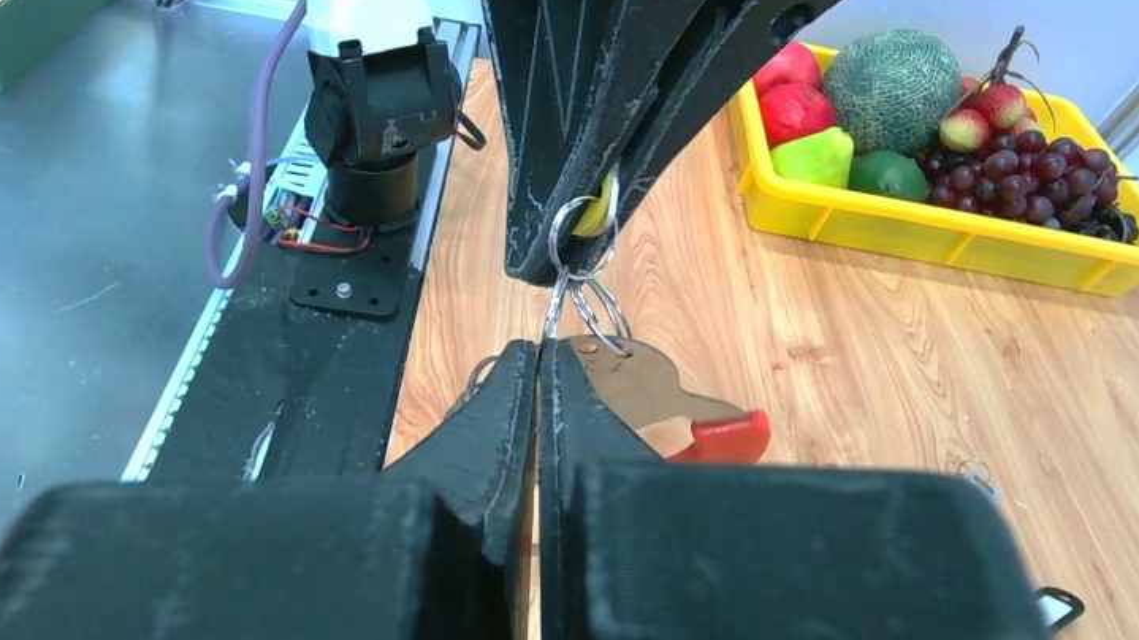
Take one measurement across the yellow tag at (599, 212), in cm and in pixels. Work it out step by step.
True size ≈ 1.4 cm
Edges: (586, 236), (617, 181)
Size in pixels = √((617 − 586)² + (236 − 181)²) = 63 px
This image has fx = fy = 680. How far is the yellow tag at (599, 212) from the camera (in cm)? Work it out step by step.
Distance from the camera = focal length × true size ÷ size in pixels = 680 × 1.4 ÷ 63 = 15.1 cm
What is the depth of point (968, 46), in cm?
70.9
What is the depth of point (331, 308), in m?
0.45
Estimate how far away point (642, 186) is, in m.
0.15
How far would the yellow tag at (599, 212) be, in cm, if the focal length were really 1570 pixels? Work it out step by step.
Distance from the camera = focal length × true size ÷ size in pixels = 1570 × 1.4 ÷ 63 = 34.9 cm
